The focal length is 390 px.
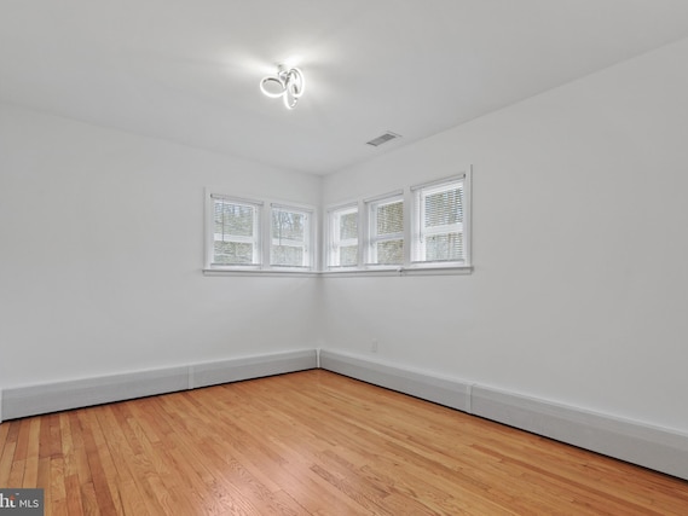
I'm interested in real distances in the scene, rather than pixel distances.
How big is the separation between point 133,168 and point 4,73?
1193mm

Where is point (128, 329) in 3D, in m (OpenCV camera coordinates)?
(-2.06, 0.68, 3.70)

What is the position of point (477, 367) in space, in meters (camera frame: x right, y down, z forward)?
(1.14, 0.94, 3.30)

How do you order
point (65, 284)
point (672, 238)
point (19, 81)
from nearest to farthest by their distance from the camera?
point (672, 238)
point (19, 81)
point (65, 284)

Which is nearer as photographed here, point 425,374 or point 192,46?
point 192,46

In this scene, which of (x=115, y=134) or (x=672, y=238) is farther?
(x=115, y=134)

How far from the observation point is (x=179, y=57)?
252cm

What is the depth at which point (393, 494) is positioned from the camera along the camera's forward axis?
199cm

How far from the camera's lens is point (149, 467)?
2296mm

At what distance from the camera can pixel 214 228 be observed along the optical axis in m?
4.36

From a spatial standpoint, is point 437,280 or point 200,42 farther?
point 437,280

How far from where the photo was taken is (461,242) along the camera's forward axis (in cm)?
357

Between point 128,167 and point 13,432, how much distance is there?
237cm

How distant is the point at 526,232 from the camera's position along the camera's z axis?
3.02 meters

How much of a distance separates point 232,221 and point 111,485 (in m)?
2.94

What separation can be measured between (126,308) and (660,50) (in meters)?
4.60

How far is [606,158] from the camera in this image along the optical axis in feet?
8.50

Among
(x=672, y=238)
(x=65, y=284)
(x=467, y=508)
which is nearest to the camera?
(x=467, y=508)

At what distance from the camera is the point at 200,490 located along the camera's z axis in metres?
2.04

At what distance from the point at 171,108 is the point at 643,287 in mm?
3747

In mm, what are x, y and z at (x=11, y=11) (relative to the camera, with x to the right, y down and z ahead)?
(-1821, -1351, 2126)

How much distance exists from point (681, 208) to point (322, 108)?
259cm

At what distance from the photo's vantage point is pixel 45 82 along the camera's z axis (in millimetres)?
2862
